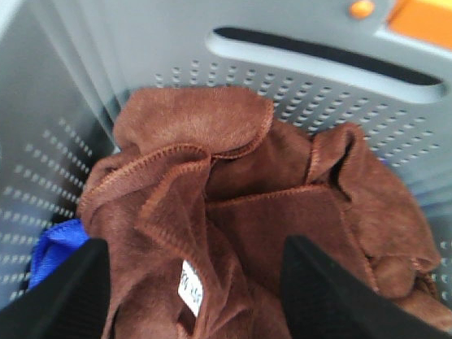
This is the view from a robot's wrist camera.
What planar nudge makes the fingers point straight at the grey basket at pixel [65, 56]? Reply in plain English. I'd say 6 cm to the left and 5 cm up.
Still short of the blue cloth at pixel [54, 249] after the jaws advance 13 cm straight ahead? Nope.
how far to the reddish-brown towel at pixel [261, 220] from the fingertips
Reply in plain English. Roughly 13 cm.
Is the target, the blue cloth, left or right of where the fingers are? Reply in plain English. Left!
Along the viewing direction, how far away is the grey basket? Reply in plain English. The depth is 18 cm.
